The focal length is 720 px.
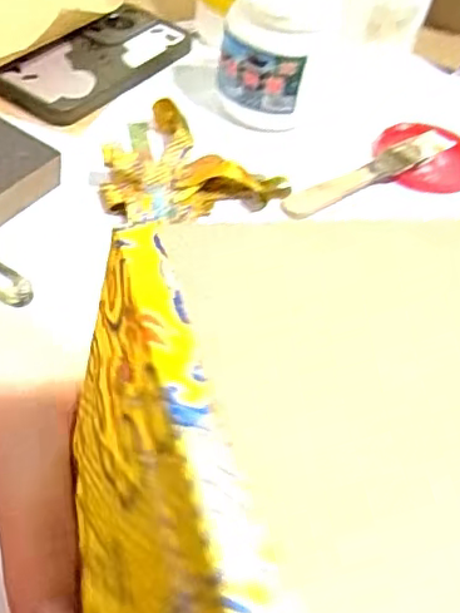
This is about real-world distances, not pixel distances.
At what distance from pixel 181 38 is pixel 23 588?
1.569 feet

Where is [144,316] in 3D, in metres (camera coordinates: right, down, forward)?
(-0.016, 0.002, 0.131)

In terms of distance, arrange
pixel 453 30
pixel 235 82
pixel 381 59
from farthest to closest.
pixel 453 30
pixel 381 59
pixel 235 82

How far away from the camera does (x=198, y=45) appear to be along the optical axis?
1.900 ft

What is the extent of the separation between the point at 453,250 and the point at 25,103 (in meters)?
0.384

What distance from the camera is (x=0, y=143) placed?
415 mm

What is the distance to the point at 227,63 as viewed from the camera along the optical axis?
489 millimetres

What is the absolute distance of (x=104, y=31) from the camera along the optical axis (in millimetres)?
551

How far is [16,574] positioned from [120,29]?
470mm

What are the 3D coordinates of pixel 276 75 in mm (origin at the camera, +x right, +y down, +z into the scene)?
(31, -154, 474)

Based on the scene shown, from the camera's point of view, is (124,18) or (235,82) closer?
(235,82)

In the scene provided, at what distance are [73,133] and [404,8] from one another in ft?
0.839

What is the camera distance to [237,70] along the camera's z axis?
0.480 m

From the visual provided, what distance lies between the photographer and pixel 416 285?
18.6 cm

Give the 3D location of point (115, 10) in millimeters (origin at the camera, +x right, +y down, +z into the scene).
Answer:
(-92, -240, 567)

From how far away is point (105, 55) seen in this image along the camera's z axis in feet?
1.759

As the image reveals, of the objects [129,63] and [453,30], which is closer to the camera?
[129,63]

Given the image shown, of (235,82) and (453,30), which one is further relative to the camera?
(453,30)

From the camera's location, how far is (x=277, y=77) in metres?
0.475

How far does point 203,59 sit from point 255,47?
11.7 centimetres

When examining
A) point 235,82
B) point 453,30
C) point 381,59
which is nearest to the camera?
point 235,82

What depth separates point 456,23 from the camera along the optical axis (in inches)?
23.54

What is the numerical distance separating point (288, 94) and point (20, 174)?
19.0 centimetres
